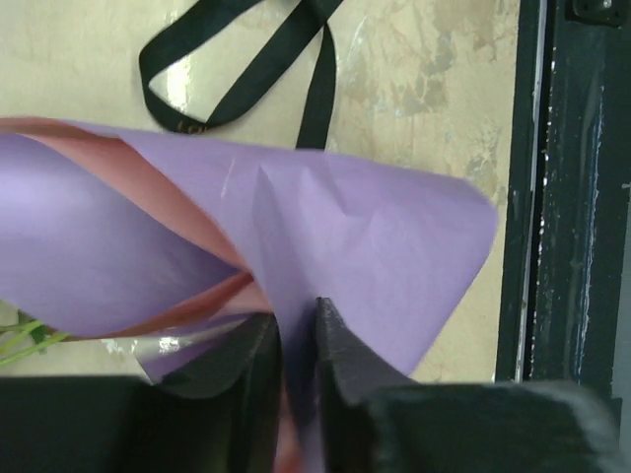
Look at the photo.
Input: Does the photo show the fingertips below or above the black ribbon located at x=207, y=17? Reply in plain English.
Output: In the photo, the fingertips are below the black ribbon located at x=207, y=17.
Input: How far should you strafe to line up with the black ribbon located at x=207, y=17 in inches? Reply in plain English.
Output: Something like 3.0 inches to the left.
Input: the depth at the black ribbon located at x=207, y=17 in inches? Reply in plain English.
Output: It's about 11.2 inches away.
